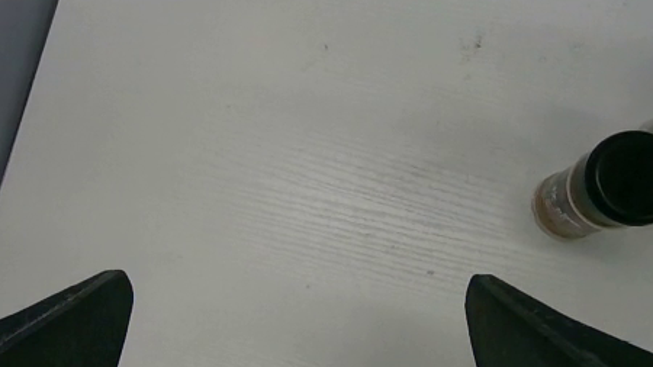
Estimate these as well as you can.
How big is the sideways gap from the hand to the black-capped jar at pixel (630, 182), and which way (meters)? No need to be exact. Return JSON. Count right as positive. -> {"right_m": 0.13}
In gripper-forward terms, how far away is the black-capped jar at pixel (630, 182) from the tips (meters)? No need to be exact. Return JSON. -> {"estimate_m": 0.08}
